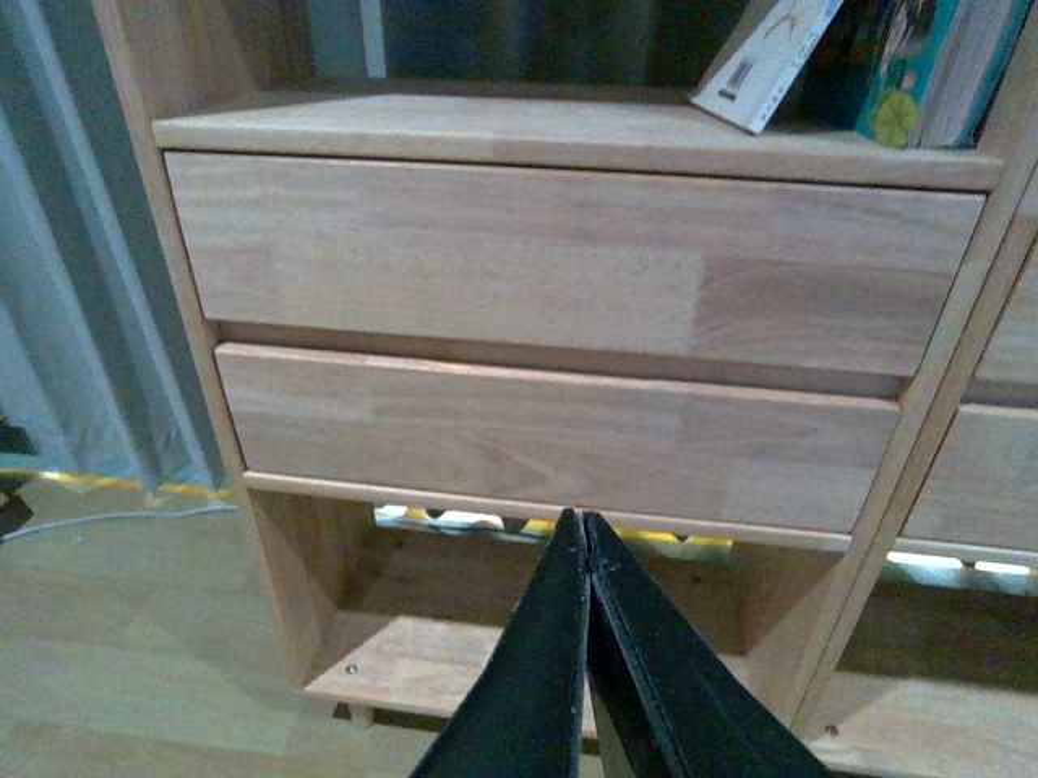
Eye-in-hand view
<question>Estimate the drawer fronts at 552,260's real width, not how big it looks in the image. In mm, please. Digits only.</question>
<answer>126</answer>
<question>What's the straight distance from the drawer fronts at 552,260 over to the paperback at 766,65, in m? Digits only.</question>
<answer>0.20</answer>
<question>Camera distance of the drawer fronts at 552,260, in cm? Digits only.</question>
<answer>45</answer>
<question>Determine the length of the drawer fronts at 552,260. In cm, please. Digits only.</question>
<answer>54</answer>
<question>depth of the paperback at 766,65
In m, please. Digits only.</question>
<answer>0.44</answer>
